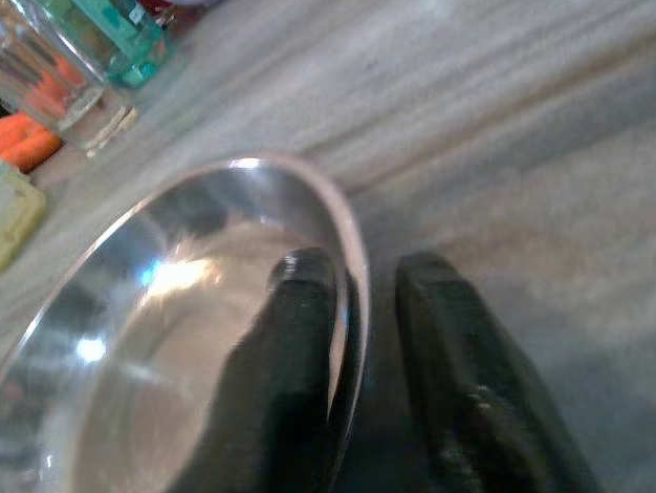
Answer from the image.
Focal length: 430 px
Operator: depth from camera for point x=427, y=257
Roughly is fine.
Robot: It's about 112 mm away.
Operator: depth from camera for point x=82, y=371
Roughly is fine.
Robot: It's about 178 mm away.
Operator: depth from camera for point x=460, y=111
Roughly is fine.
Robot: It's about 132 mm away.
